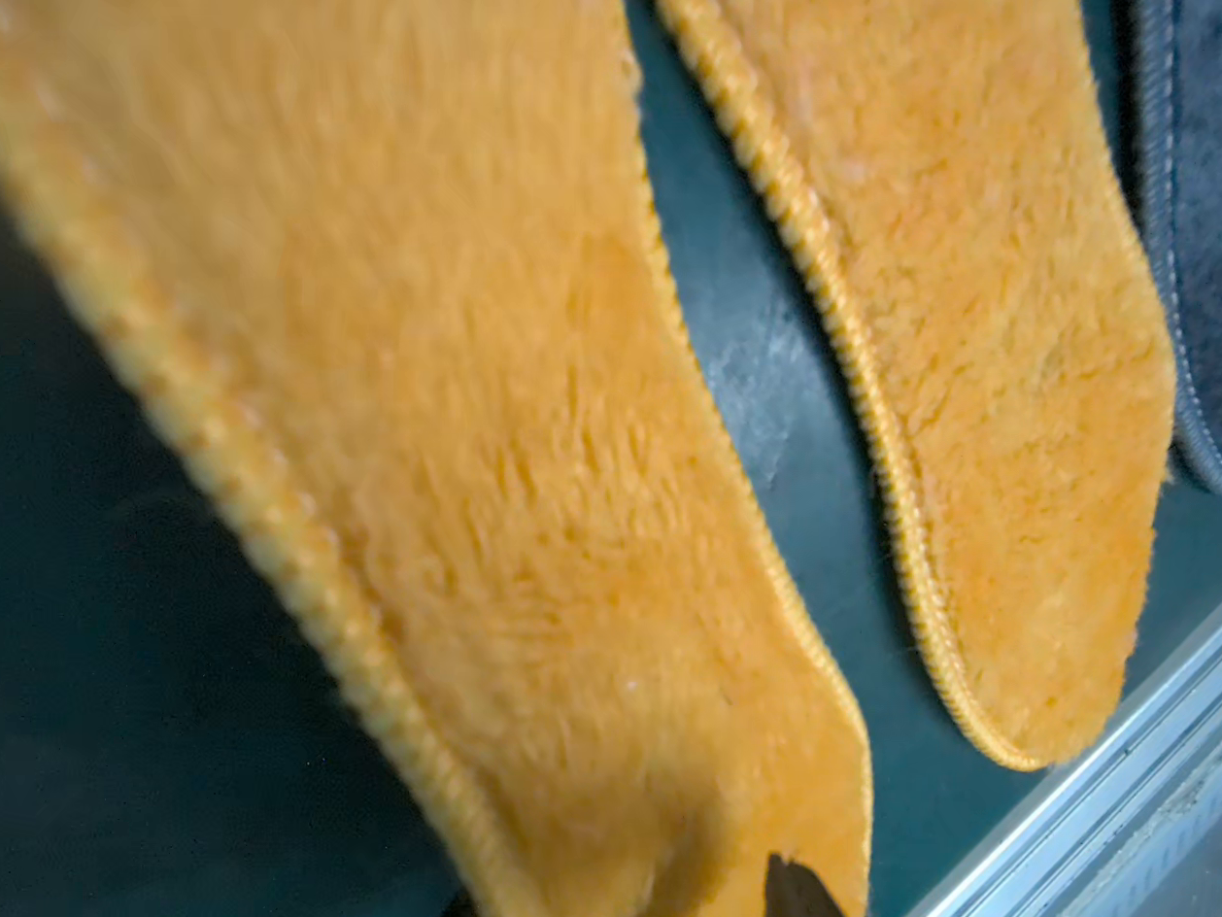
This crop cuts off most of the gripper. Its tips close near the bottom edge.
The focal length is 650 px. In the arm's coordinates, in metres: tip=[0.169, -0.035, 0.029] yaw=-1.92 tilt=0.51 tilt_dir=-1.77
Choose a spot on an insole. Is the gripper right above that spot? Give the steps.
Insole: pixel (323, 187)
Going straight down, the gripper lands at: (637, 879)
Offset right in the picture ≈ -0.026 m
Offset up in the picture ≈ 0.087 m
Picture right, in the arm's axes = (cos(yaw), sin(yaw)) = (cos(-1.92), sin(-1.92)) = (-0.342, -0.940)
Picture up, in the arm's axes = (-sin(yaw), cos(yaw)) = (0.940, -0.342)
Move = offset right · picture right + offset up · picture up = -0.026 · (-0.342, -0.940) + 0.087 · (0.940, -0.342) = (0.091, -0.005) m
Target = tip + move = (0.169, -0.035) + (0.091, -0.005) = (0.260, -0.040) m
Distance to move = √(0.091² + (-0.005)²) = 0.091 m
Lined up (within 0.02 m)? 0.091 ≥ 0.02, so no
